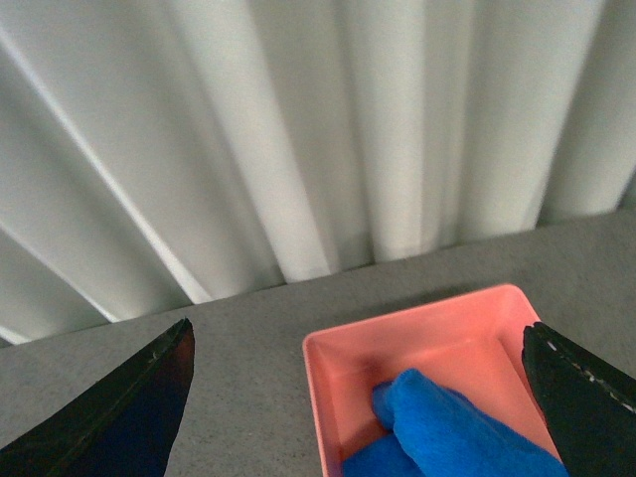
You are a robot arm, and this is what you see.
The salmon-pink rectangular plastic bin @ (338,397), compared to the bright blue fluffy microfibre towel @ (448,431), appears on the left side in the image.
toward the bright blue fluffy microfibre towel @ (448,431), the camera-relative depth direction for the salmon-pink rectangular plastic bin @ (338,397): closer
